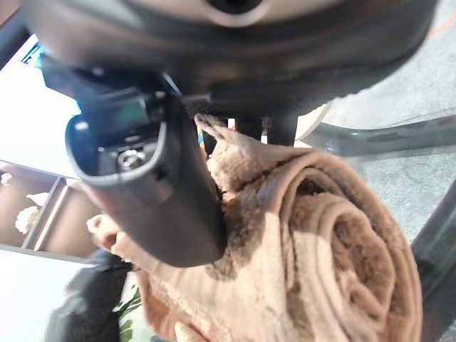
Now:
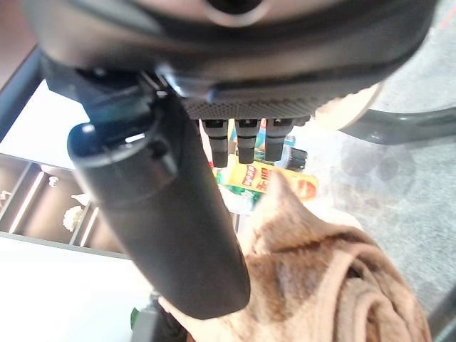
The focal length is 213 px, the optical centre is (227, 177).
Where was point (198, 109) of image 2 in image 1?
on the gripper
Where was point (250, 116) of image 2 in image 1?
on the gripper
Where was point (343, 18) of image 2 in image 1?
on the gripper
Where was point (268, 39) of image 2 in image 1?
on the gripper
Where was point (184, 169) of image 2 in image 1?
on the gripper
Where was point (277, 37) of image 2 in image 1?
on the gripper
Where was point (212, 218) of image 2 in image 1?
on the gripper
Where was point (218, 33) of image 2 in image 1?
on the gripper
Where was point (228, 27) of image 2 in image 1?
on the gripper
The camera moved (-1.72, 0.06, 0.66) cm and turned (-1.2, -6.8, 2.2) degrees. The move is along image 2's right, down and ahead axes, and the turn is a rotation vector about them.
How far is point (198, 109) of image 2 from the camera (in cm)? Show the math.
In image 1: it moves with the camera, so can't triangulate
Depth ≈ 7.2 cm
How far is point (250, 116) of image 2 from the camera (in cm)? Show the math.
In image 1: it moves with the camera, so can't triangulate
Depth ≈ 7.9 cm
